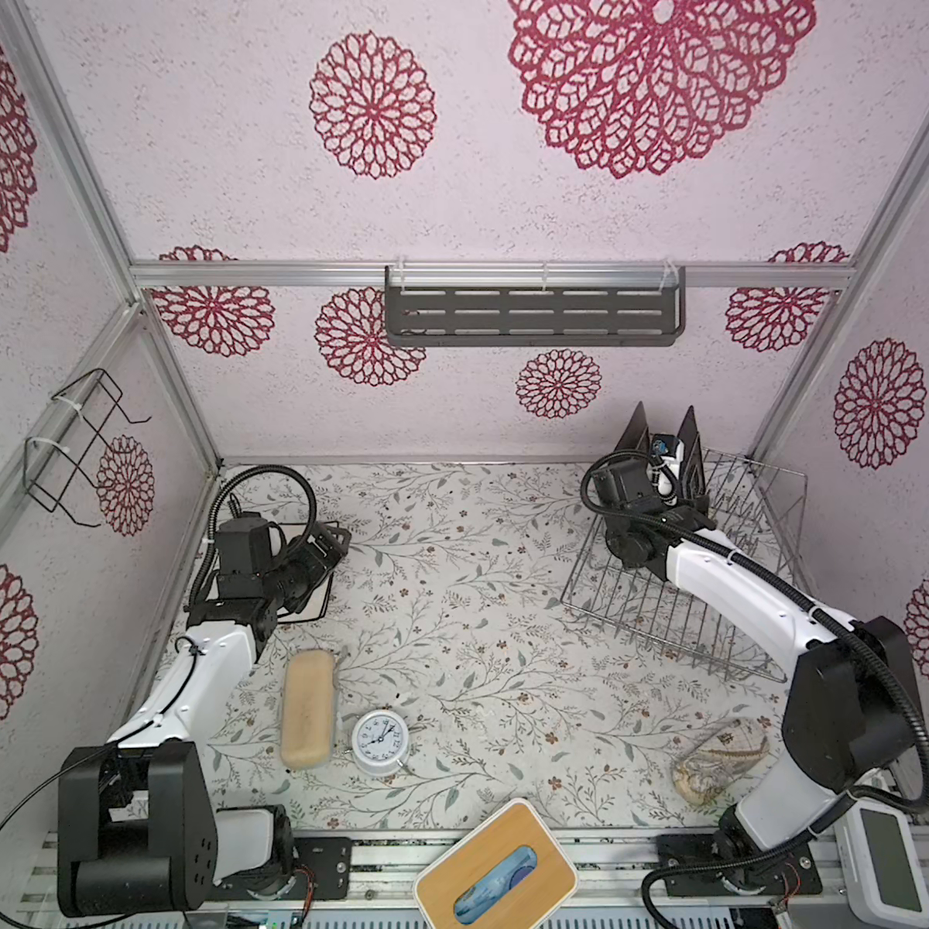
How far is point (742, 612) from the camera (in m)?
0.55
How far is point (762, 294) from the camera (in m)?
1.00
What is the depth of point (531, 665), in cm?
94.5
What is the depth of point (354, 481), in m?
1.20
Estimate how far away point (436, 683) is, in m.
0.92
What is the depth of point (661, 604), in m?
1.00
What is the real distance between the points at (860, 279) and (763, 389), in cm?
25.7
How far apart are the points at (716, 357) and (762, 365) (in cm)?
9.5
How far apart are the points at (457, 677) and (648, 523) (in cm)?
43.8
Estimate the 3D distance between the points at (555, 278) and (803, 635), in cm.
68.2
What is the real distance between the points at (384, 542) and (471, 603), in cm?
21.4
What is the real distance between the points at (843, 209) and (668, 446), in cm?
51.0
